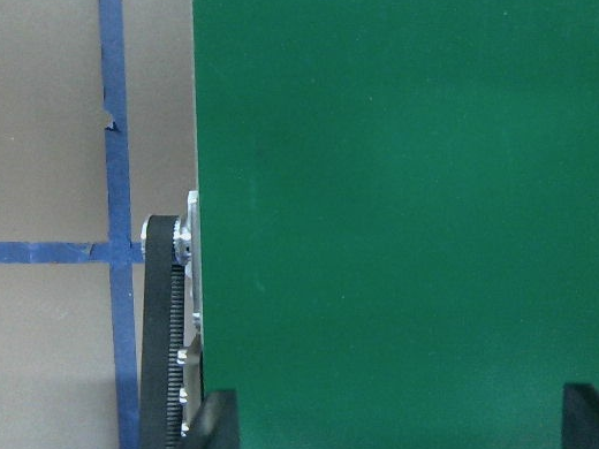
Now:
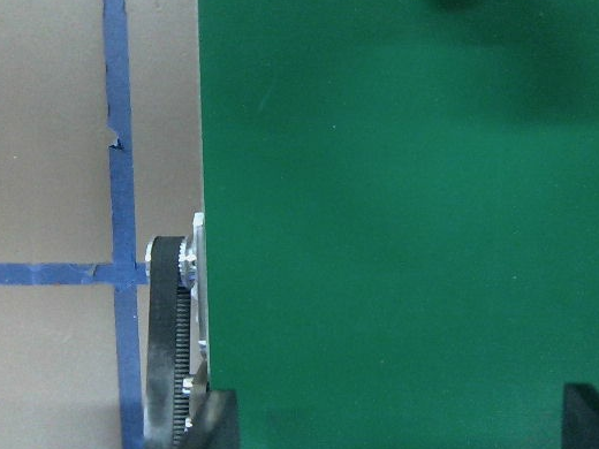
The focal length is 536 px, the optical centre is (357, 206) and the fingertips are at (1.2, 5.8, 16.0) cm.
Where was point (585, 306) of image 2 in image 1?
[563, 287]
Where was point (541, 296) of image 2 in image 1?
[524, 278]
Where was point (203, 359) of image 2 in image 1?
[197, 332]
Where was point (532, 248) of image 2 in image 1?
[516, 230]
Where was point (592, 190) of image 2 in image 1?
[569, 173]
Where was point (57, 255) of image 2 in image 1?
[54, 234]
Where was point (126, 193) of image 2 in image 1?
[121, 174]
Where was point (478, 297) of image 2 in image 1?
[466, 280]
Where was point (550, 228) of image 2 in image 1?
[531, 211]
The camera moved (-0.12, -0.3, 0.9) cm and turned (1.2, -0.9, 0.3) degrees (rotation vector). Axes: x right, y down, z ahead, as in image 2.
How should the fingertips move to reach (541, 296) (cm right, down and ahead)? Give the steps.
Match in image 1: (524, 278)
Lens distortion: small
With the camera's turn undone = (524, 278) rotated by (-1.2, 0.9, -0.3) degrees = (534, 289)
Parallax in x = 534 − 541 = -7 px, too small to triangulate
Depth by eye ≈ 17.9 cm
Right of the camera = (x − centre x) × depth ÷ focal length = (541 − 357) × 17.9 ÷ 536 = 6.1 cm
Down from the camera = (y − centre y) × depth ÷ focal length = (296 − 206) × 17.9 ÷ 536 = 3.0 cm
Offset = (right, down, depth) − fingertips = (6.1, 3.0, 17.9) − (1.2, 5.8, 16.0) = (4.9, -2.8, 1.9) cm
Between the fingers? no
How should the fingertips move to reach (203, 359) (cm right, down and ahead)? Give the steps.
Match in image 1: (197, 332)
Lens distortion: small
With the camera's turn undone = (197, 332) rotated by (-1.2, 0.9, -0.3) degrees = (206, 344)
Parallax in y = 344 − 359 = -15 px
Pixels from centre = 344 − 206 = 138 px
Depth = (focal length × move down − pixels from centre × move ahead) ÷ parallax = (536 × (-0.3) − 138 × 0.9) ÷ (-15) = (-160.8 − 124.2) ÷ (-15) = -285 ÷ (-15) = 19.0 cm
Right of the camera = (x − centre x) × depth ÷ focal length = (203 − 357) × 19.0 ÷ 536 = -5.5 cm
Down from the camera = (y − centre y) × depth ÷ focal length = (359 − 206) × 19.0 ÷ 536 = 5.4 cm
Offset = (right, down, depth) − fingertips = (-5.5, 5.4, 19.0) − (1.2, 5.8, 16.0) = (-6.7, -0.4, 3.0) cm
Between the fingers? no
